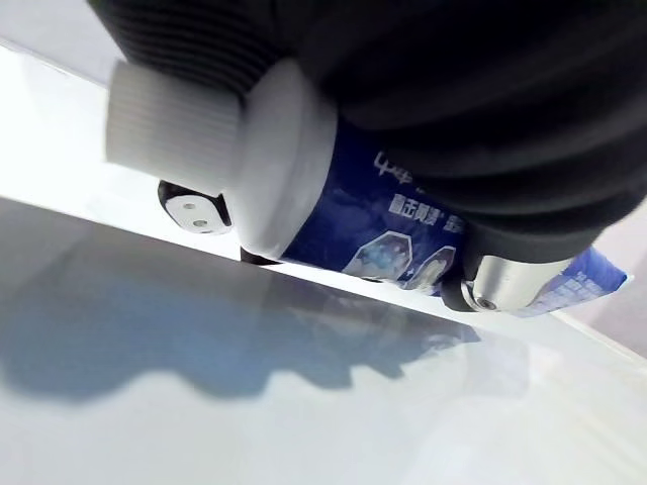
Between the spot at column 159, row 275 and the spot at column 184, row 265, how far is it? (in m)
They're about 0.011 metres apart.
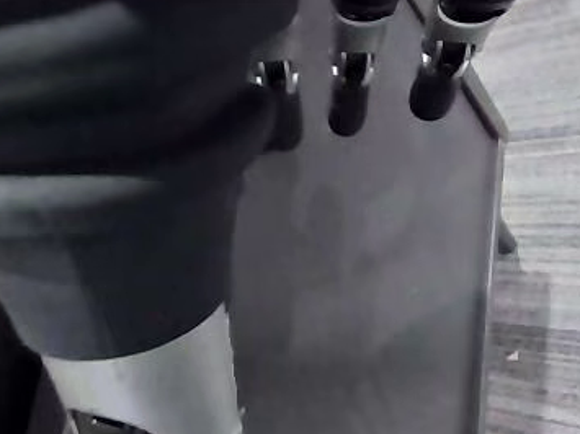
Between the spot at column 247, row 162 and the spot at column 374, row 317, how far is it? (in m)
They're about 0.225 metres apart.
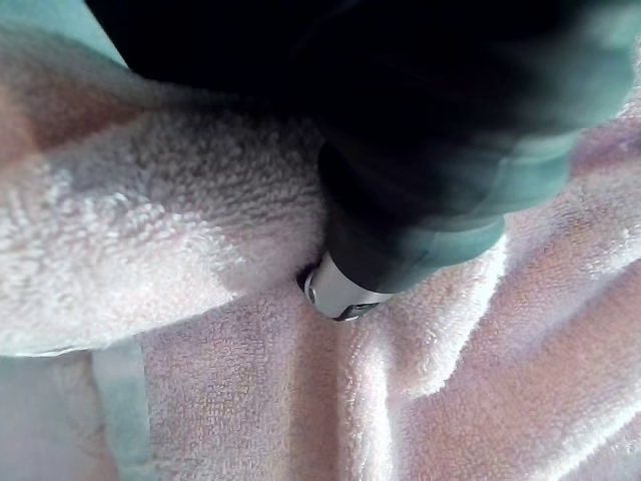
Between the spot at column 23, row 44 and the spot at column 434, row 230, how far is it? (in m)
They're about 0.121 metres apart.
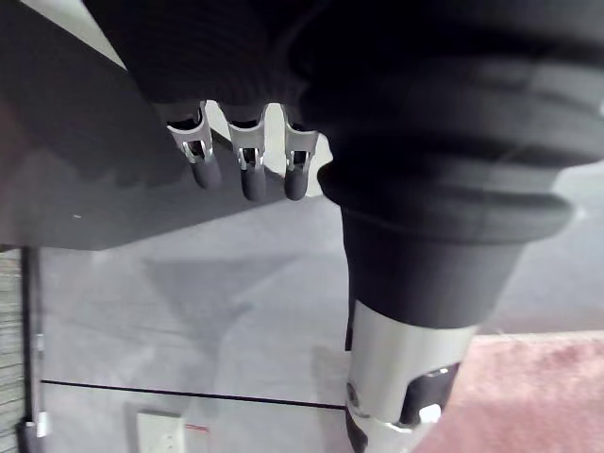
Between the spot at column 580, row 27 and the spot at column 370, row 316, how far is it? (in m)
They're about 0.061 metres apart.
